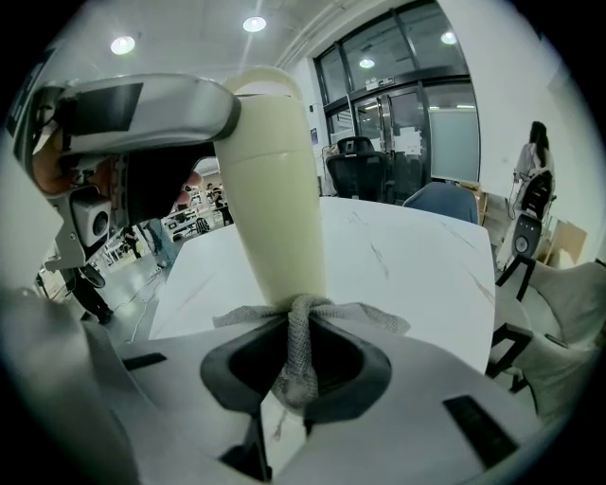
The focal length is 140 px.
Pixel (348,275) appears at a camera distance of 200 mm.
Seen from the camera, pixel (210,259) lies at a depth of 313 mm.
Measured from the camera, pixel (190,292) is 208 mm away.
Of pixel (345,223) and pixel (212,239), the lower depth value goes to pixel (345,223).
